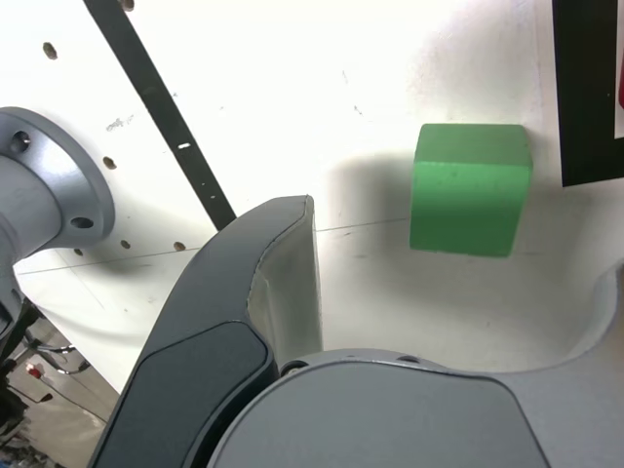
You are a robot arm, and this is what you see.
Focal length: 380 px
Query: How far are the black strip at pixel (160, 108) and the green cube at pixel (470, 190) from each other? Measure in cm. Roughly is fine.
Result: Roughly 16 centimetres.
